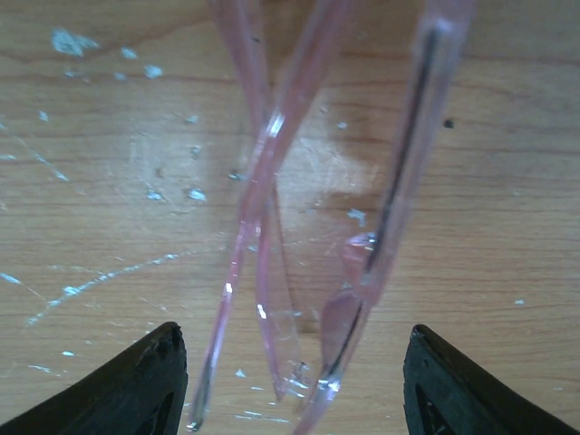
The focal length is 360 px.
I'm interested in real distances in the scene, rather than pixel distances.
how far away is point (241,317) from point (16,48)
4.2 inches
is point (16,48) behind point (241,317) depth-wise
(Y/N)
N
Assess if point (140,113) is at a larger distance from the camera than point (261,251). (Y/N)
N
